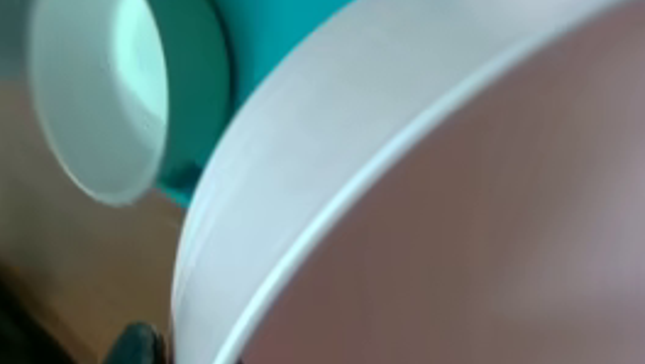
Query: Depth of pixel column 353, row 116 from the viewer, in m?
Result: It's about 0.082 meters away.
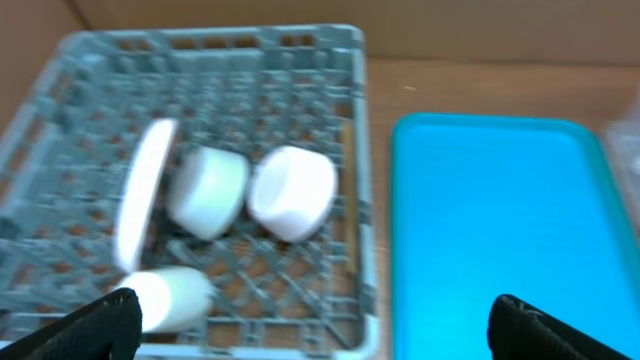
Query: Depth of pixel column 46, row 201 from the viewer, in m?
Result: It's about 0.505 meters away.
